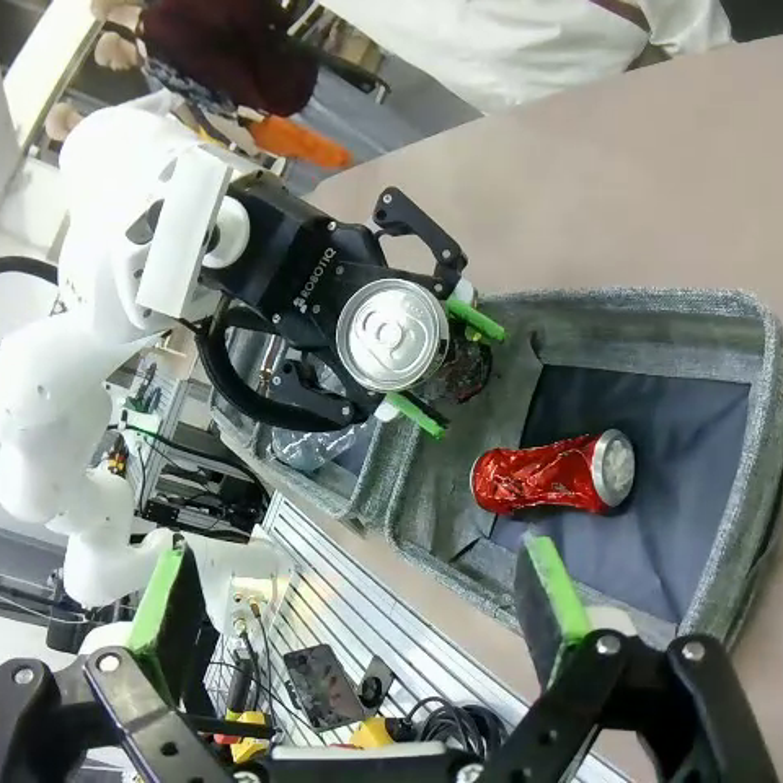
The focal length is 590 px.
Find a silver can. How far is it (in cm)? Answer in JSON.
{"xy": [393, 331], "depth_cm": 29.2}
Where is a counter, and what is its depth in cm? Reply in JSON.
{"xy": [733, 181], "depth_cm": 37.4}
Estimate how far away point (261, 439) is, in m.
0.783
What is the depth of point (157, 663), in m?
0.103
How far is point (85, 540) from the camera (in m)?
0.916
